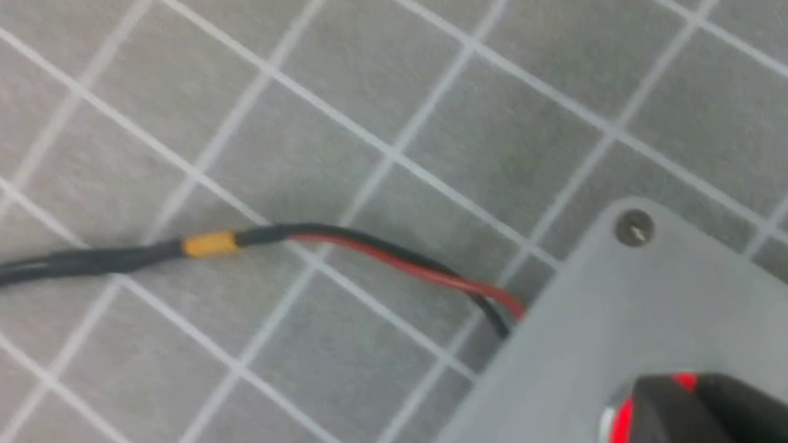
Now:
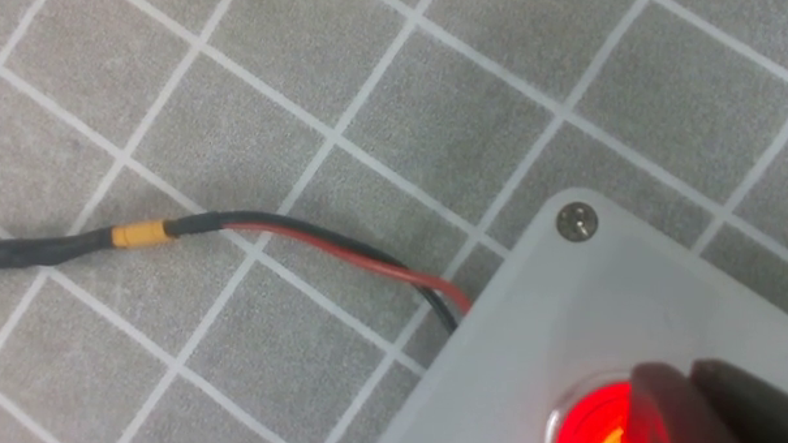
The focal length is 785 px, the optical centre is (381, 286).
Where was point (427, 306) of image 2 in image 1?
[480, 314]
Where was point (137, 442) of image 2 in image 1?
[200, 441]
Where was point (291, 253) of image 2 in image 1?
[350, 263]
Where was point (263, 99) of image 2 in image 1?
[327, 119]
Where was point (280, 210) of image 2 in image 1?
[341, 222]
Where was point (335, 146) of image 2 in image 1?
[394, 163]
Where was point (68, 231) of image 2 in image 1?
[142, 241]
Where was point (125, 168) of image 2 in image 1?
[197, 184]
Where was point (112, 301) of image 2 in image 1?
[181, 307]
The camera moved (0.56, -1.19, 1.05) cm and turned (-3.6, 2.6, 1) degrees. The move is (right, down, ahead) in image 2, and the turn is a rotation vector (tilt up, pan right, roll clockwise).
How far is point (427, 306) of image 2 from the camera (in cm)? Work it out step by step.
Match in image 1: (480, 314)
Lens distortion: small
Without the rotation = (480, 314) rotated by (3.6, -2.6, -1) degrees = (444, 263)
Shift in y = 263 - 306 = -43 px
Pixels from centre = 263 - 286 = -23 px
Depth = (focal length * move down - pixels from centre * move ahead) / shift = (785 * (-1.19) - (-23) * 1.05) / (-43) = (-934.15 - (-24.15)) / (-43) = -910 / (-43) = 21.2 cm
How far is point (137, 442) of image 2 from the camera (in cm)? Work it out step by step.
Match in image 1: (200, 441)
Lens distortion: small
Without the rotation = (200, 441) rotated by (3.6, -2.6, -1) degrees = (166, 395)
Shift in y = 395 - 442 = -47 px
Pixels from centre = 395 - 286 = 109 px
Depth = (focal length * move down - pixels from centre * move ahead) / shift = (785 * (-1.19) - 109 * 1.05) / (-47) = (-934.15 - 114.45) / (-47) = -1048.6 / (-47) = 22.3 cm
